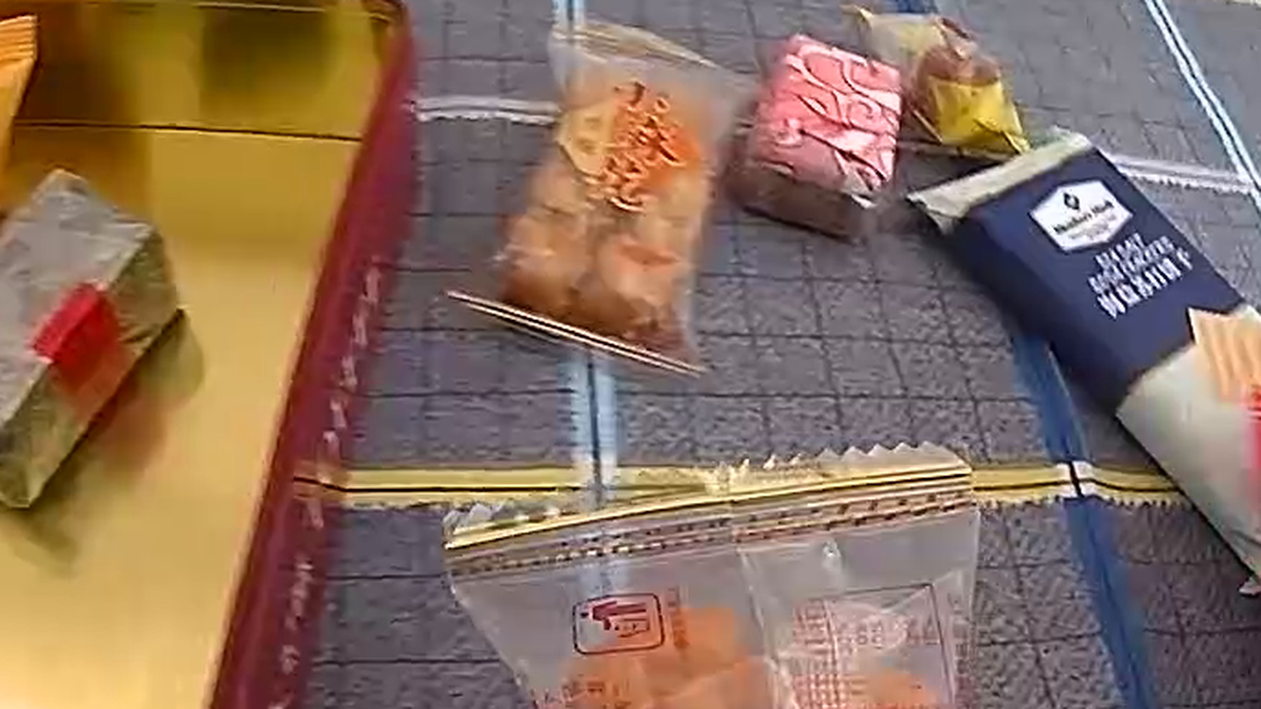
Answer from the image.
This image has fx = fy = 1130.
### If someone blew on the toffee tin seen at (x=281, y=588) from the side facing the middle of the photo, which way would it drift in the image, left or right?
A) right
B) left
B

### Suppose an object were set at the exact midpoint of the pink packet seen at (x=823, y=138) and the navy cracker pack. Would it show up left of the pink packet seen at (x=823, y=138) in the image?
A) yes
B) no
B

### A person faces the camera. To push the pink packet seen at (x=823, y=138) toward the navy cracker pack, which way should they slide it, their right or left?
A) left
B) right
A

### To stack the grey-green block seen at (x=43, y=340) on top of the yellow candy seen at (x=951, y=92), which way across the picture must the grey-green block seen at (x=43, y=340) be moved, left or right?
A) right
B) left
A

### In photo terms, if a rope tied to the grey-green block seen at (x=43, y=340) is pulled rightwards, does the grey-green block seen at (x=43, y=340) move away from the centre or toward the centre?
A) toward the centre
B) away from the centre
A

